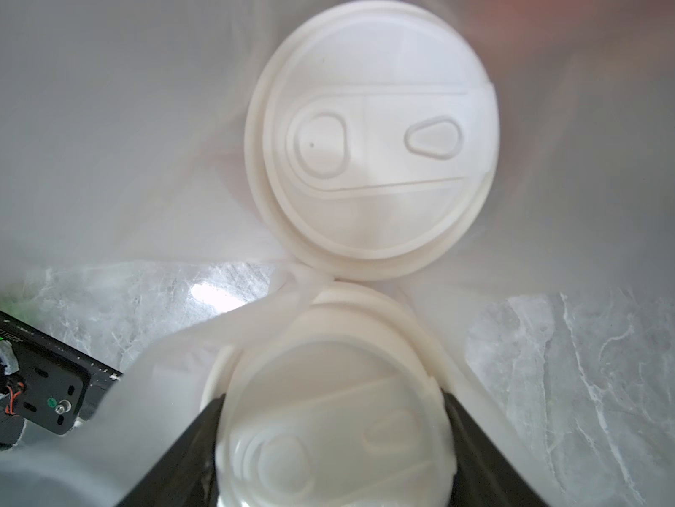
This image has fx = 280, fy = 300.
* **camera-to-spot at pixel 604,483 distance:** 30.5 cm
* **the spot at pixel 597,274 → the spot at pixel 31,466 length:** 61.3 cm
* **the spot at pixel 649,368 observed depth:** 29.1 cm
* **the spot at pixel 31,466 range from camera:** 29.2 cm
